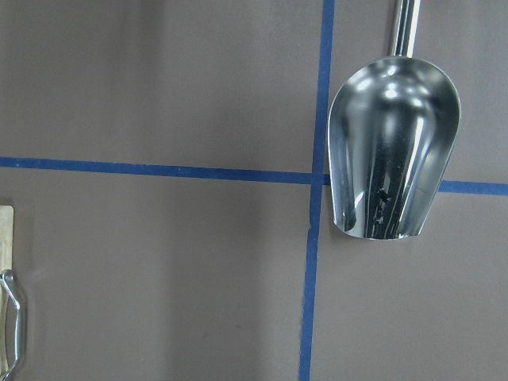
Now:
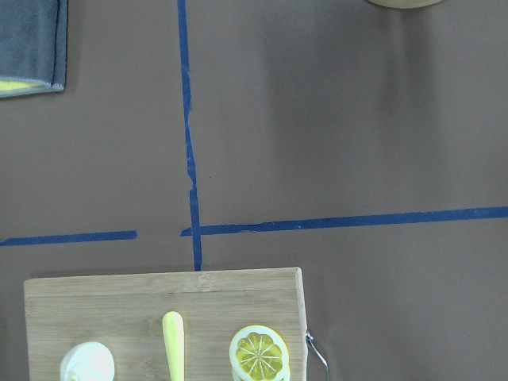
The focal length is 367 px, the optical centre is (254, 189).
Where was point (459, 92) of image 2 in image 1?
[181, 48]
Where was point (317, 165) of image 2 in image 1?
[42, 103]
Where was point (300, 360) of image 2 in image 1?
out of view
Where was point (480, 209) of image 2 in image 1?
[184, 168]
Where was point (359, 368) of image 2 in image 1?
[56, 313]
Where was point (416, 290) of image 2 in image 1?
[117, 241]
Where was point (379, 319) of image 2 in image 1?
[80, 266]
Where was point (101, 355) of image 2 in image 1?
out of view
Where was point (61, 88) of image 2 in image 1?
out of view
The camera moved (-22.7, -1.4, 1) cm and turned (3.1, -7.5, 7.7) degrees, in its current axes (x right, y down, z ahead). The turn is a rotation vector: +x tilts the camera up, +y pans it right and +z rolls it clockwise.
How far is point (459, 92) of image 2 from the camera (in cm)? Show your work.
Match in image 1: (181, 48)
Lens distortion: small
Without the rotation = (181, 48) rotated by (-3.1, 7.5, -7.7) degrees = (215, 80)
Shift in x = 215 − 459 = -244 px
Pixels from centre = 215 − 254 = -39 px
Depth = (focal length × move right − pixels from centre × move ahead) / shift = (367 × (-22.7) − (-39) × 1) / (-244) = (-8330.9 − (-39)) / (-244) = -8291.9 / (-244) = 34.0 cm
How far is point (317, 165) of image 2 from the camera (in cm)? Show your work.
Match in image 1: (42, 103)
Lens distortion: small
Without the rotation = (42, 103) rotated by (-3.1, 7.5, -7.7) degrees = (96, 152)
Shift in x = 96 − 317 = -221 px
Pixels from centre = 96 − 254 = -158 px
Depth = (focal length × move right − pixels from centre × move ahead) / shift = (367 × (-22.7) − (-158) × 1) / (-221) = (-8330.9 − (-158)) / (-221) = -8172.9 / (-221) = 37.0 cm
